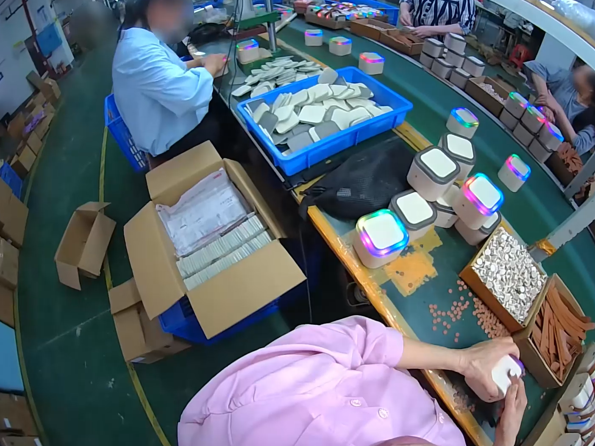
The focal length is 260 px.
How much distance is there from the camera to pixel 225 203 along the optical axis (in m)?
0.906

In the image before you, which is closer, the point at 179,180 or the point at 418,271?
the point at 418,271

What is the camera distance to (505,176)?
22.32 inches

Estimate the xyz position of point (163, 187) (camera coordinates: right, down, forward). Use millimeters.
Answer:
(-463, -120, 809)

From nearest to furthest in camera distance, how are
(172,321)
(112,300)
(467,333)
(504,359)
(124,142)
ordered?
(504,359)
(467,333)
(172,321)
(112,300)
(124,142)

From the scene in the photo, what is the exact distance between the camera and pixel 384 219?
47.4 cm

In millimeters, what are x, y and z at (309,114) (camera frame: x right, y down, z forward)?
(29, -284, 638)

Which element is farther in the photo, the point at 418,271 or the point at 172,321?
the point at 172,321

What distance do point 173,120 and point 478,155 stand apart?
107.9 cm

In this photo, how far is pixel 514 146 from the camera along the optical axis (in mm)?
660

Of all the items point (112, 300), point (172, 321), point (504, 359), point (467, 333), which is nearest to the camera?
point (504, 359)

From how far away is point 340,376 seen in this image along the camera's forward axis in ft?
0.725

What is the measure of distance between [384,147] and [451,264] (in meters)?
0.304

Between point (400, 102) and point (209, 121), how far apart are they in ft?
2.586

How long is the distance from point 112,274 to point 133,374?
2.035ft

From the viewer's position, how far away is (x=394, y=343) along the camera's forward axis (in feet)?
1.123

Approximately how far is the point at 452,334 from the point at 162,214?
935 mm

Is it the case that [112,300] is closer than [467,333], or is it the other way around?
[467,333]

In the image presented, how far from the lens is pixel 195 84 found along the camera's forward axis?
2.226ft

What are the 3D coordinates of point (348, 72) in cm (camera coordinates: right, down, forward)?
(16.9, -51.1, 76.8)

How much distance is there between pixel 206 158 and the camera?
0.872 m

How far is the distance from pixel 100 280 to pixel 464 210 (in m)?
1.710

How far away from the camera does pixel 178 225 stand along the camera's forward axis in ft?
2.810
